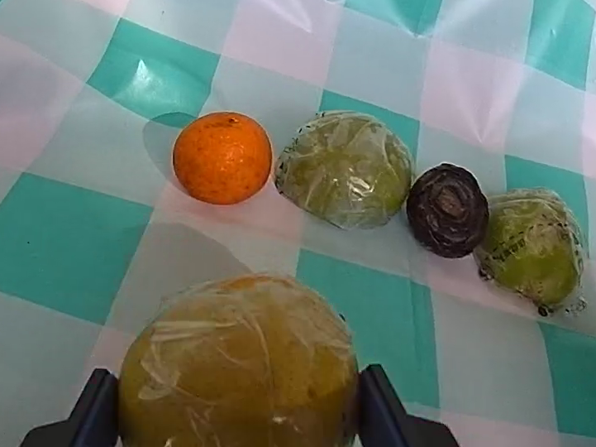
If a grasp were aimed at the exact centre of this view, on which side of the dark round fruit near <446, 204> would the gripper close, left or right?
left
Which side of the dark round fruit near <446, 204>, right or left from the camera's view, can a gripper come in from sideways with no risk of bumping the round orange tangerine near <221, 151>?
right
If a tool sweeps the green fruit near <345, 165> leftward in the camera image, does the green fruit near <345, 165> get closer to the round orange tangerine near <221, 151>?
yes
